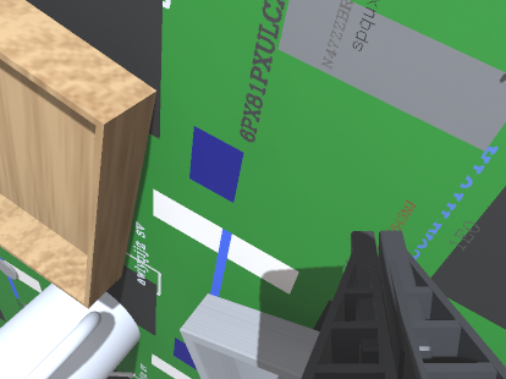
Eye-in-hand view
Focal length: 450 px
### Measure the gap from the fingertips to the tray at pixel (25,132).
Around 213 mm

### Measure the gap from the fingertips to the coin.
Around 392 mm

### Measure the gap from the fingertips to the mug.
Around 276 mm

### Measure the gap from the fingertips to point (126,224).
Around 177 mm

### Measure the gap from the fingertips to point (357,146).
Around 52 mm

